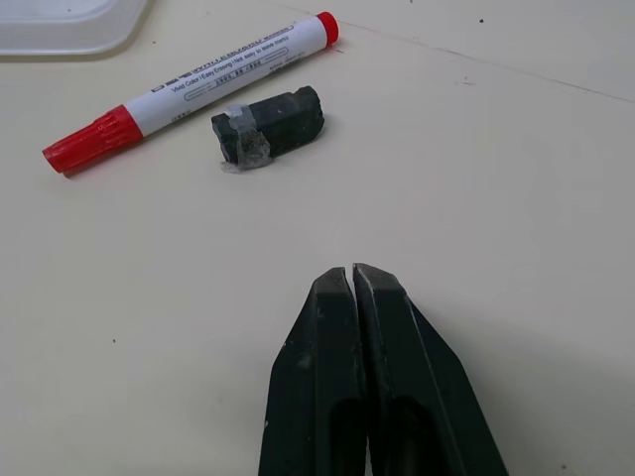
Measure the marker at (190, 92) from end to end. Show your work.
Actual size ≈ 12.9 cm
Edge pixels: (50, 163), (334, 20)
Size in pixels = √((334 - 50)² + (163 - 20)²) = 318 px
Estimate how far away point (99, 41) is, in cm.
18.2
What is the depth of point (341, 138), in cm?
15.2
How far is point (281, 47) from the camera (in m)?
0.162
